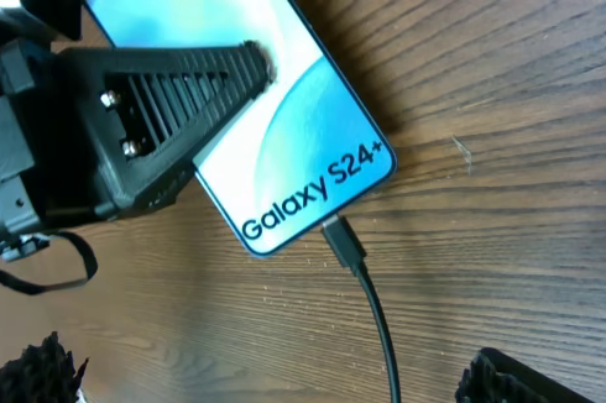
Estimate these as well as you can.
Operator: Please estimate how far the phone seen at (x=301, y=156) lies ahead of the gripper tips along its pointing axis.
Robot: Around 8.9 cm
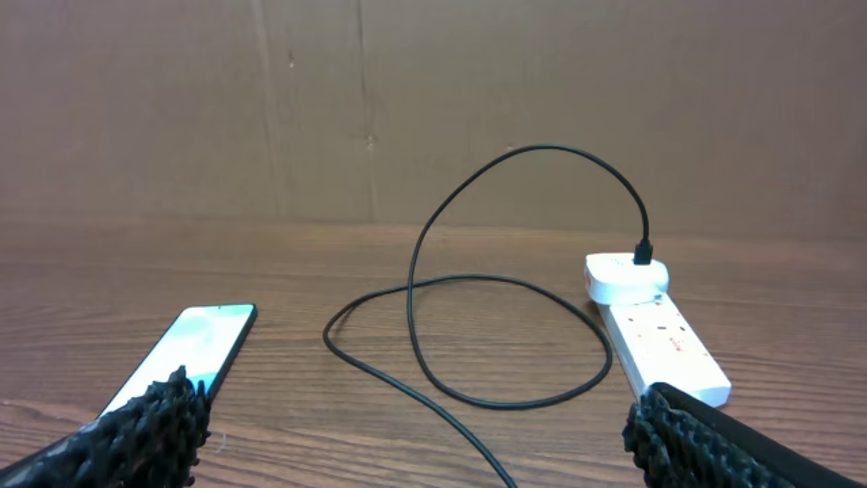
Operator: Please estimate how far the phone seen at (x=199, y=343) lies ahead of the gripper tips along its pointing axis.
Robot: Around 24.7 cm
